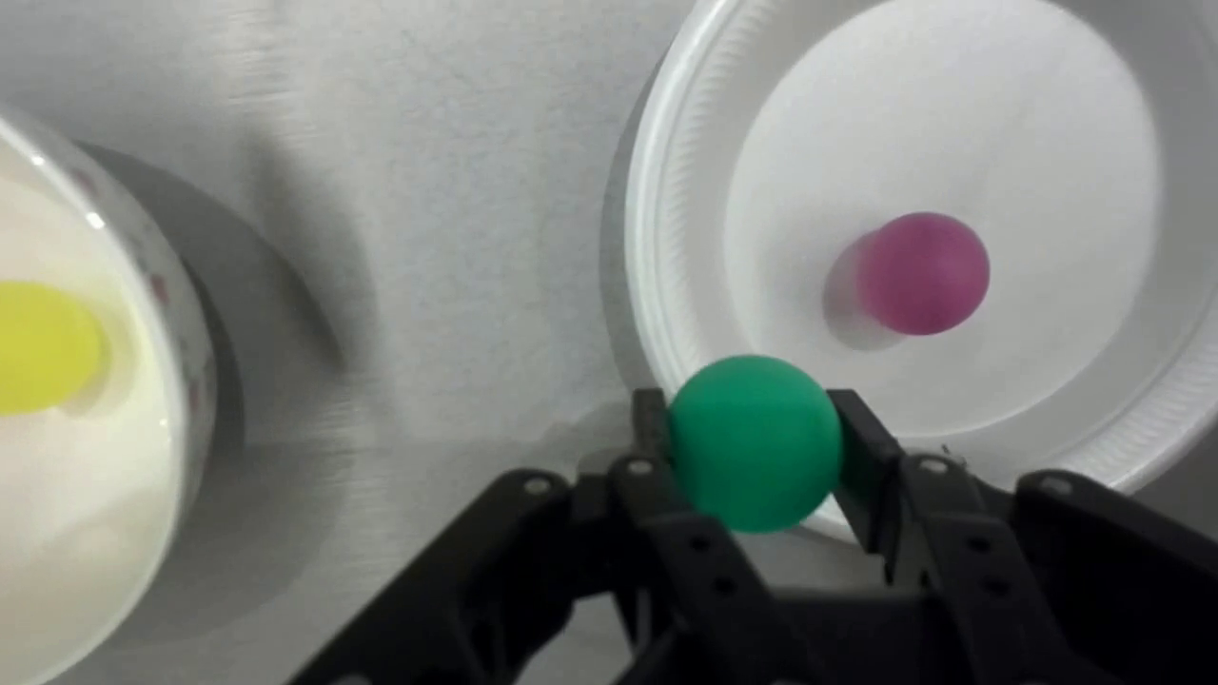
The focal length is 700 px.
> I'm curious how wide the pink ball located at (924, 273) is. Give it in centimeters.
~4 cm
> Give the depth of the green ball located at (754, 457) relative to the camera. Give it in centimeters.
~14 cm
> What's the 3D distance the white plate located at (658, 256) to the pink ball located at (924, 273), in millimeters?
~80 mm
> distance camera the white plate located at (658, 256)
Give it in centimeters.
~22 cm
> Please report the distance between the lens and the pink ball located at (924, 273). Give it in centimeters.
~21 cm
